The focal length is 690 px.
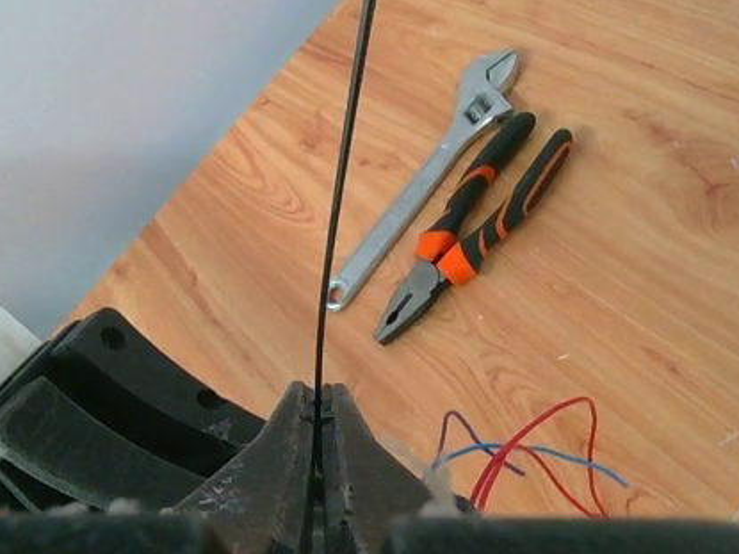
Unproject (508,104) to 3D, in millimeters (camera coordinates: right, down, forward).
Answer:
(104, -130, 535)

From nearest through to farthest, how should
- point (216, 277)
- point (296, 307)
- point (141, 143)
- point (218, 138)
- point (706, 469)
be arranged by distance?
point (706, 469) < point (296, 307) < point (216, 277) < point (141, 143) < point (218, 138)

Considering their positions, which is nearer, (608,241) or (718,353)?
(718,353)

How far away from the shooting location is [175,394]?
186 mm

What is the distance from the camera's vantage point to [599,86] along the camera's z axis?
1.715 feet

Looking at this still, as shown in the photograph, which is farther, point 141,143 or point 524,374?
point 141,143

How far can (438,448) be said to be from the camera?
0.457 meters

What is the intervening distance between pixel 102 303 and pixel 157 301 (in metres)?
0.079

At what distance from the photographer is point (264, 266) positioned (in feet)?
1.977

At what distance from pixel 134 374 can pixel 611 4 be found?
1.646 feet

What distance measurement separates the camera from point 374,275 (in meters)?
0.543

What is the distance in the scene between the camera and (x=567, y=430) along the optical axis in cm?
42.6

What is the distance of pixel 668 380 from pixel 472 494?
13.5 cm

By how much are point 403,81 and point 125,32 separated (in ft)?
0.860

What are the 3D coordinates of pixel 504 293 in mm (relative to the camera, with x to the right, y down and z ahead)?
(93, 12, 486)

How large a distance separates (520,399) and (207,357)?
0.903ft

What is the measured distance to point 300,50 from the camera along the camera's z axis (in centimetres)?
70.8

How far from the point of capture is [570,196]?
1.624 ft

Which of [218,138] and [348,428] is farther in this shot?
[218,138]

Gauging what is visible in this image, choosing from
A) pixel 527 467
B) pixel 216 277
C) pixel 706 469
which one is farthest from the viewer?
pixel 216 277

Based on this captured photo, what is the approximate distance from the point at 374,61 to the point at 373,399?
32.3cm

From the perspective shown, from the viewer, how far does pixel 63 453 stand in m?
0.157

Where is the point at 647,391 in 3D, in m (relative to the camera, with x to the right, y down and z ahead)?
(0.163, 0.068, 0.415)
